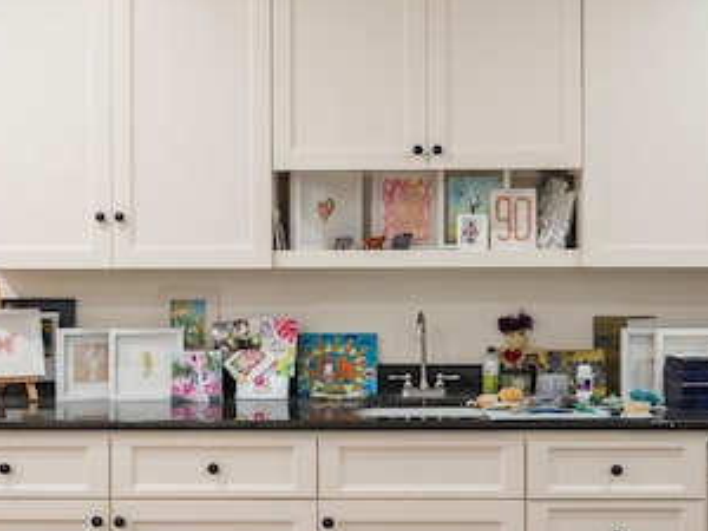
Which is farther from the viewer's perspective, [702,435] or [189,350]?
[189,350]

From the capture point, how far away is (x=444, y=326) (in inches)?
143

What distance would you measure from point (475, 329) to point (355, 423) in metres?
0.86

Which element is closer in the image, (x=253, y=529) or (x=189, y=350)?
(x=253, y=529)

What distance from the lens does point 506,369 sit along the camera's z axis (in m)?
3.52

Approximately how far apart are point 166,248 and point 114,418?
641 millimetres

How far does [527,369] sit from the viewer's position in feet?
11.6

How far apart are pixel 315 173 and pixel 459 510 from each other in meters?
1.28

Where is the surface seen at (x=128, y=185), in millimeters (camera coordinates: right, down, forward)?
(-719, -255, 3386)

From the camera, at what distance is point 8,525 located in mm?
3007

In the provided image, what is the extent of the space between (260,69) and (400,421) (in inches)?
48.6

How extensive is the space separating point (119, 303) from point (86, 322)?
13 centimetres

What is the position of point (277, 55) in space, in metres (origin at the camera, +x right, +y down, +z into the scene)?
(-0.24, -0.67, 3.35)

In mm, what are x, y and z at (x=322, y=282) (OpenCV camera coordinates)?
(-109, 60, 3669)

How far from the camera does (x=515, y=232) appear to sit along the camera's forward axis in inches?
136

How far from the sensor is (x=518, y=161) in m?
3.30

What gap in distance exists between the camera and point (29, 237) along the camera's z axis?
342 centimetres

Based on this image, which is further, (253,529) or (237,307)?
(237,307)

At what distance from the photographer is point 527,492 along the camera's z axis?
2873 millimetres

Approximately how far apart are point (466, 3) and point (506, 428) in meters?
1.37

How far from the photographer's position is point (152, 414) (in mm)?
3105
